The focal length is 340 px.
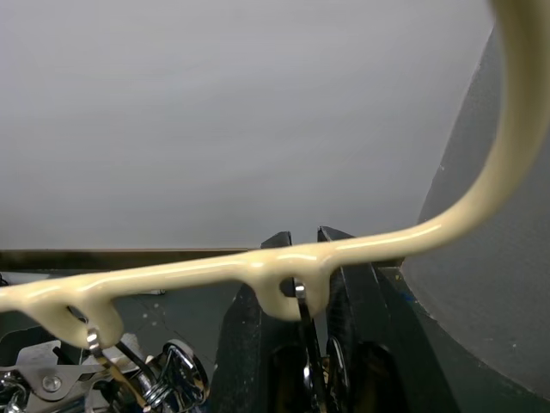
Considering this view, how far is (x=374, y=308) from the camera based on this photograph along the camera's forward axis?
6.4 centimetres

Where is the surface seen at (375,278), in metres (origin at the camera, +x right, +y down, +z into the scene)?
(0.021, 0.015, 0.070)

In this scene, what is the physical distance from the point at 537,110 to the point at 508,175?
0.013 meters

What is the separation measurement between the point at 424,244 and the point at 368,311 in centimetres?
1.9

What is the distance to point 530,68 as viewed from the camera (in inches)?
2.39

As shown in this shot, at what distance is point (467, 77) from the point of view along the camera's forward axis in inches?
27.26

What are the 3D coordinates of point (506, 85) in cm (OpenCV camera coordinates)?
(4.5, -2.3, 6.5)

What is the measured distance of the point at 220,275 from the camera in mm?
66

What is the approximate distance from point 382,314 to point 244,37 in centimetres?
66.6

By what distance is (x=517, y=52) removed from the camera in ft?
0.201

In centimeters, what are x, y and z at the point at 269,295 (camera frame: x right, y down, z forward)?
(-0.1, 1.8, 6.6)

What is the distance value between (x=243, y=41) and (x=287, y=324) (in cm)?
66.4

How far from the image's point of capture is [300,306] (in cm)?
6.9

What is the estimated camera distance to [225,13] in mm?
608

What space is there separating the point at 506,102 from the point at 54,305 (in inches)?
3.86

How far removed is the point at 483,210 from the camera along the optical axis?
71mm

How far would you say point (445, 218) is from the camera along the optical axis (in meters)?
0.072
